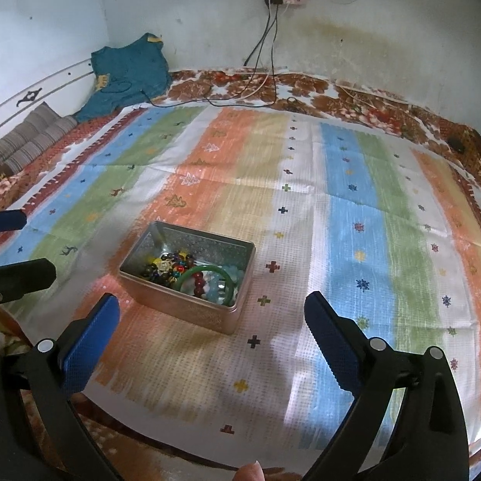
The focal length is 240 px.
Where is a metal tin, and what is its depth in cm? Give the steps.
Position in the image: (162, 238)
Edges: (172, 315), (200, 230)
Apparent size = √((200 − 172)² + (315 − 230)²) = 89 px
Real size ≈ 11.0 cm
Distance = focal length × real size / apparent size = 240 × 11.0 / 89 = 29.7 cm
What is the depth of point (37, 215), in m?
0.420
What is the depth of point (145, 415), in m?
0.178
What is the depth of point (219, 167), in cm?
48.5
